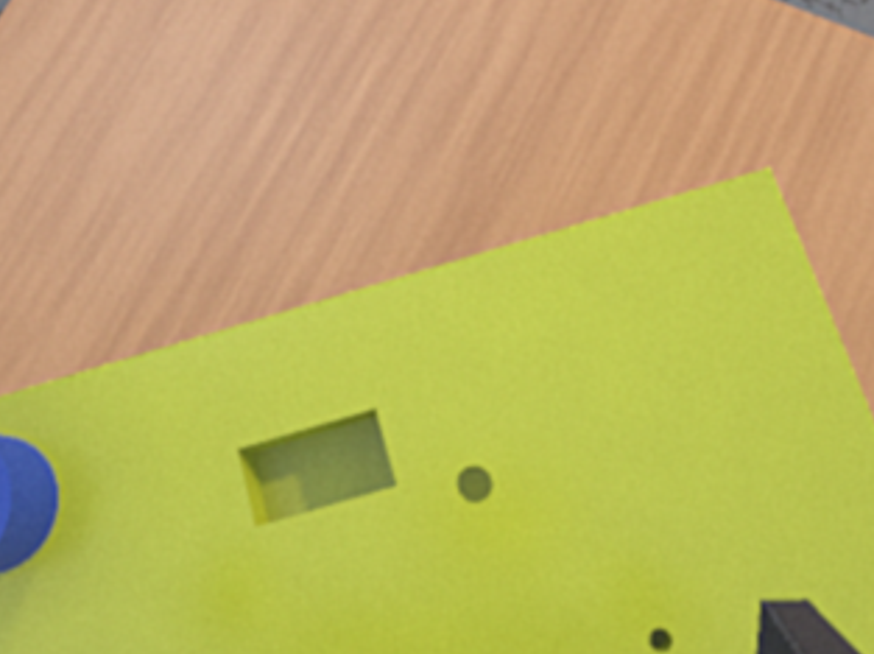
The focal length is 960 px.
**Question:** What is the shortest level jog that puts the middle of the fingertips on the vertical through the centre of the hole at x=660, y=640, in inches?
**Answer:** 2 inches.

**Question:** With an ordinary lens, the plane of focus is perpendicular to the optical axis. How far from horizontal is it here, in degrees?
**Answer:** 11 deg.

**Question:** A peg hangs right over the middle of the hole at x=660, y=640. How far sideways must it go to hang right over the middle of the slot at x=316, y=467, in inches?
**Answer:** 3 inches.

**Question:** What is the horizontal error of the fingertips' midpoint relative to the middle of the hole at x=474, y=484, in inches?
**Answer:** 1 inch.

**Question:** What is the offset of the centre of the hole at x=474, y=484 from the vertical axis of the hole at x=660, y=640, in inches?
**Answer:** 2 inches.

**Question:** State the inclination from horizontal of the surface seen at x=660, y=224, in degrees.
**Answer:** 0 deg.

